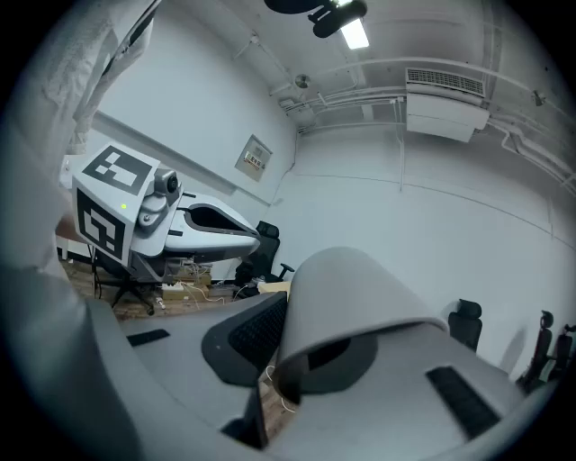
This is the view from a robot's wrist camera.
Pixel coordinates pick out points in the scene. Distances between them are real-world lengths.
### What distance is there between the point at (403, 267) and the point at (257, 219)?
1.89 m

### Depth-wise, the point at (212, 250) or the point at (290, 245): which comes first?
the point at (212, 250)

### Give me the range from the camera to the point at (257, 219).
1.99 m

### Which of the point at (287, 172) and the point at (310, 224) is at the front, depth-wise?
the point at (310, 224)

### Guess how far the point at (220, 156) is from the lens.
1.34 m

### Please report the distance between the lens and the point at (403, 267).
1.03 m

